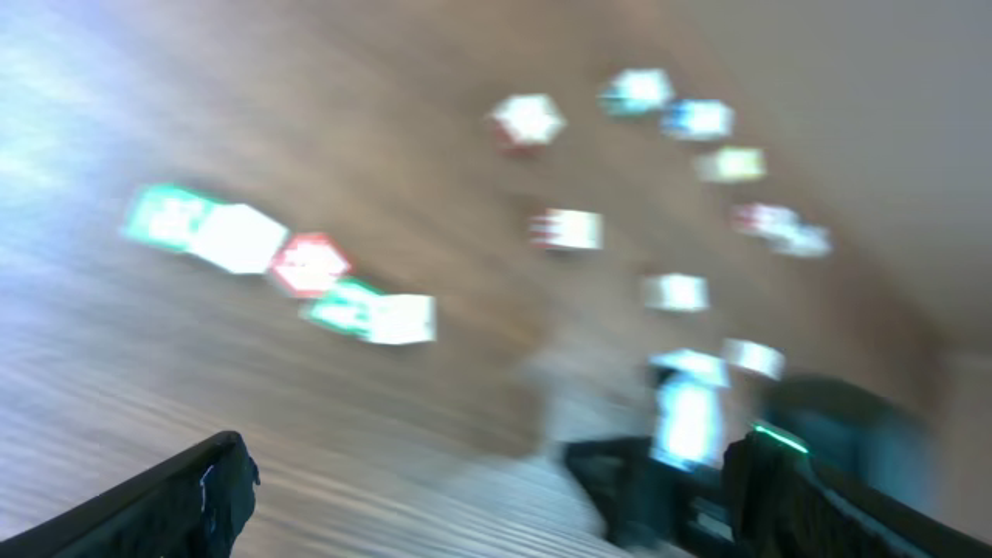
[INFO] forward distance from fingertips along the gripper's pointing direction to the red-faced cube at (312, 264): 0.201 m
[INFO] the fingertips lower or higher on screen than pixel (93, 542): Higher
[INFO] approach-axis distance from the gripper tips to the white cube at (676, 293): 0.350 m
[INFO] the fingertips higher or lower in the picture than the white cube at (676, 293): Lower
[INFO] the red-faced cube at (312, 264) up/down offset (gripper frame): Down: 0.050 m
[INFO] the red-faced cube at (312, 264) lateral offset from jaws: Left: 0.109 m
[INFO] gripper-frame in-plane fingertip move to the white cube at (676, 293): Right: 0.169 m; down: 0.147 m
